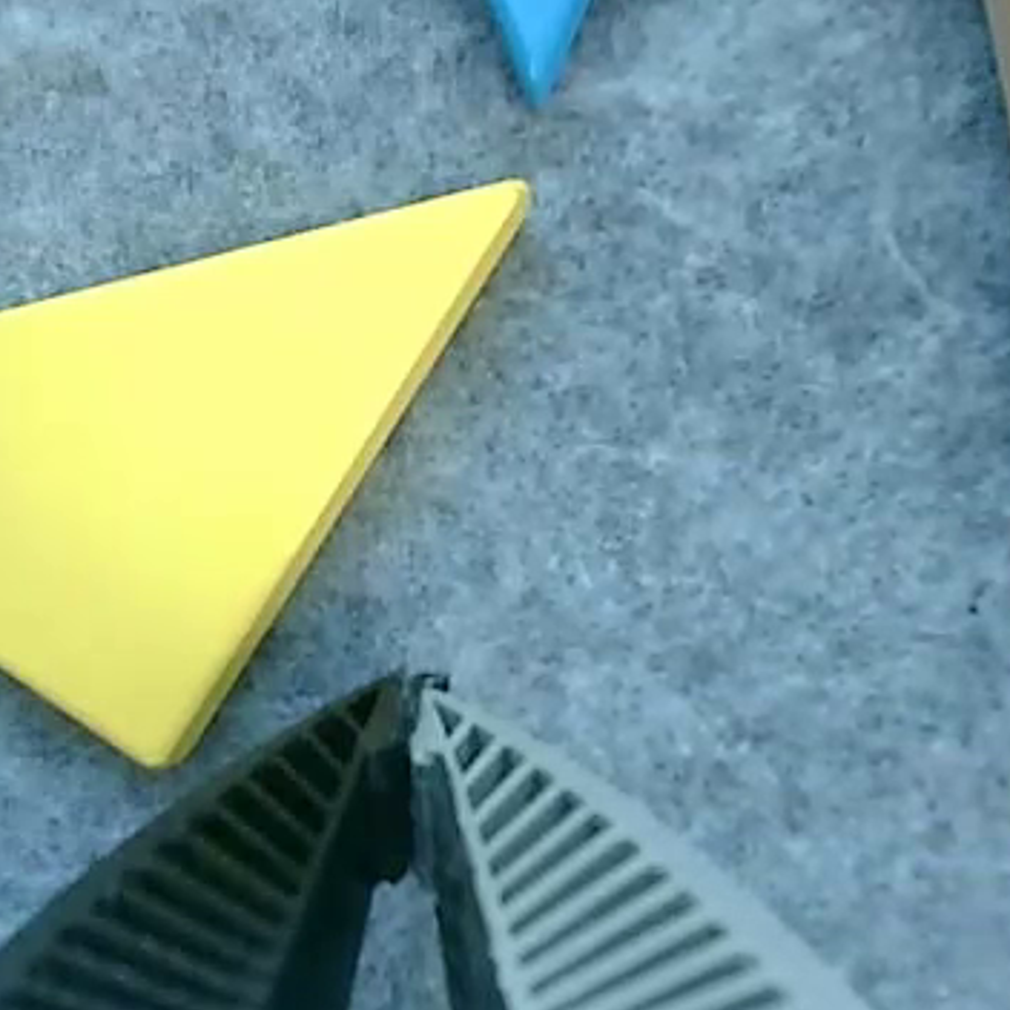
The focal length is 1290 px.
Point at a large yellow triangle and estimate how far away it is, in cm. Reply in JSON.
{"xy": [101, 474], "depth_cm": 12.5}
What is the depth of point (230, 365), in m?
0.125
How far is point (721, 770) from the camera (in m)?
0.125
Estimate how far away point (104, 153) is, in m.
0.136
